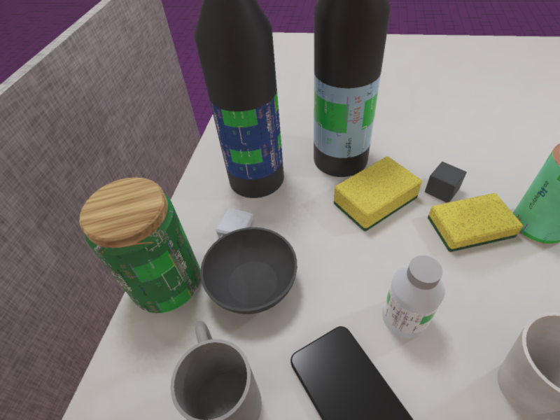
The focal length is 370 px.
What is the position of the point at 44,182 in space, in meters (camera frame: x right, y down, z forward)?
(-0.394, -0.046, 0.622)

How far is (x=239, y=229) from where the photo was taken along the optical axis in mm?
472

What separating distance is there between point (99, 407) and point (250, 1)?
0.45m

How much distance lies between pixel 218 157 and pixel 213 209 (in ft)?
0.38

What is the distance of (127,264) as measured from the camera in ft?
1.19

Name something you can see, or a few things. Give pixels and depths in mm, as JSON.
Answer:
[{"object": "plug", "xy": [234, 221], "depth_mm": 518}, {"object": "bottle", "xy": [414, 297], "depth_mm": 356}, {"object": "mug", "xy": [215, 381], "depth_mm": 392}, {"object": "cup", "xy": [524, 374], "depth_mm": 317}]

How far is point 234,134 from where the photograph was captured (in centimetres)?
47.6

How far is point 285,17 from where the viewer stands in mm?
2525

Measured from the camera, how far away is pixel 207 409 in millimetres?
375

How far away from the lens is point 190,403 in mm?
350

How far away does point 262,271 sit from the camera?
47.5 cm

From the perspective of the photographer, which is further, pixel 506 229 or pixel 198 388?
pixel 506 229

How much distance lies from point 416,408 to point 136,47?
87.2 cm

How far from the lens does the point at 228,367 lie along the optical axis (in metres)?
0.38

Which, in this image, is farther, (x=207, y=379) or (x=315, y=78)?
(x=315, y=78)

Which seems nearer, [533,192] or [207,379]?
[207,379]

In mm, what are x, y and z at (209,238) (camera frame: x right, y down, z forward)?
(-99, 40, 521)

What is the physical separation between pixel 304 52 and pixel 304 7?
206.6cm
